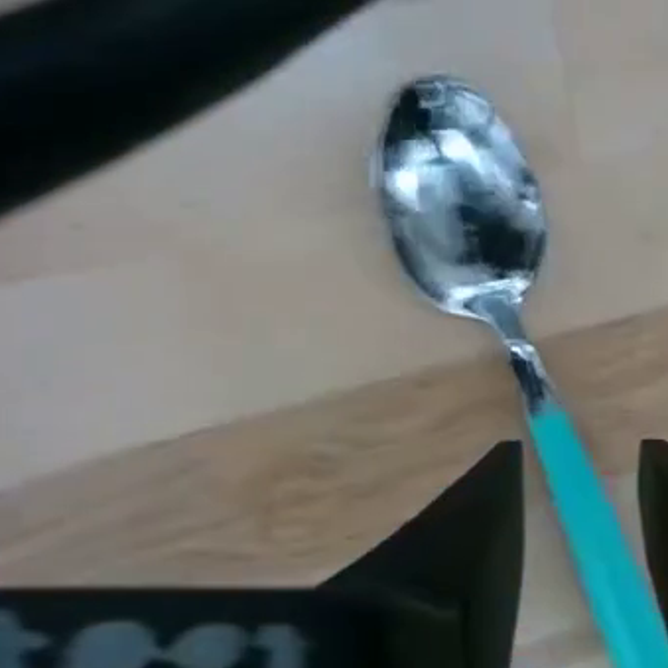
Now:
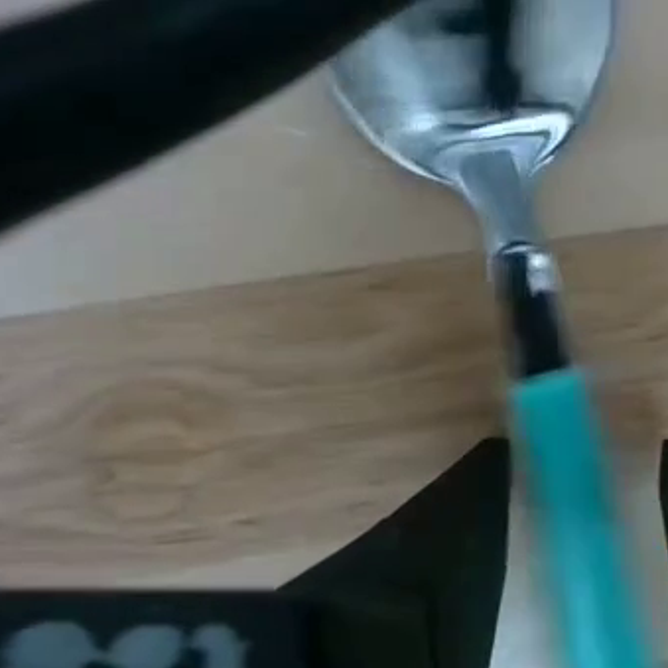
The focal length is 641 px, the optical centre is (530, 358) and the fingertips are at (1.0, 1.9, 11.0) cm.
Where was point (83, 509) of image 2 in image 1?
[253, 538]
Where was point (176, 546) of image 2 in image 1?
[304, 558]
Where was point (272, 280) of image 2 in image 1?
[362, 385]
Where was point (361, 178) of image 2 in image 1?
[415, 321]
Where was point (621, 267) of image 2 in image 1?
[569, 352]
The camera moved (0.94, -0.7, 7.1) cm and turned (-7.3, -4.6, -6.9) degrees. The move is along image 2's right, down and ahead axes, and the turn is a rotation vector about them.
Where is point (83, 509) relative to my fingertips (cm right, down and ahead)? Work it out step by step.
In image 1: (253, 538)
Lens distortion: small
Corrected for the turn = (253, 538) rotated by (7.3, 4.6, 6.9) degrees = (304, 419)
Disparity in x = 304 − 83 = 221 px
Pixels from centre = 304 − 530 = -226 px
Depth = (focal length × move right − pixels from centre × move ahead) ÷ disparity = (641 × 0.94 − (-226) × 7.1) ÷ 221 = (602.54 − (-1604.6)) ÷ 221 = 2207.14 ÷ 221 = 10.0 cm
Right of the camera = (x − centre x) × depth ÷ focal length = (83 − 530) × 10.0 ÷ 641 = -7.0 cm
Down from the camera = (y − centre y) × depth ÷ focal length = (509 − 358) × 10.0 ÷ 641 = 2.4 cm
From the fingertips = (right, down, depth) − fingertips = (-7.0, 2.4, 10.0) − (1.0, 1.9, 11.0) = (-8.0, 0.5, -1.0) cm
Between the fingers? no
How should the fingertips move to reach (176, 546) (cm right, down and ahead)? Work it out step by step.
In image 1: (304, 558)
Lens distortion: small
Corrected for the turn = (304, 558) rotated by (7.3, 4.6, 6.9) degrees = (349, 444)
Disparity in x = 349 − 176 = 173 px
Pixels from centre = 349 − 530 = -181 px
Depth = (focal length × move right − pixels from centre × move ahead) ÷ disparity = (641 × 0.94 − (-181) × 7.1) ÷ 173 = (602.54 − (-1285.1)) ÷ 173 = 1887.64 ÷ 173 = 10.9 cm
Right of the camera = (x − centre x) × depth ÷ focal length = (176 − 530) × 10.9 ÷ 641 = -6.0 cm
Down from the camera = (y − centre y) × depth ÷ focal length = (546 − 358) × 10.9 ÷ 641 = 3.2 cm
From the fingertips = (right, down, depth) − fingertips = (-6.0, 3.2, 10.9) − (1.0, 1.9, 11.0) = (-7.0, 1.3, -0.1) cm
Between the fingers? no
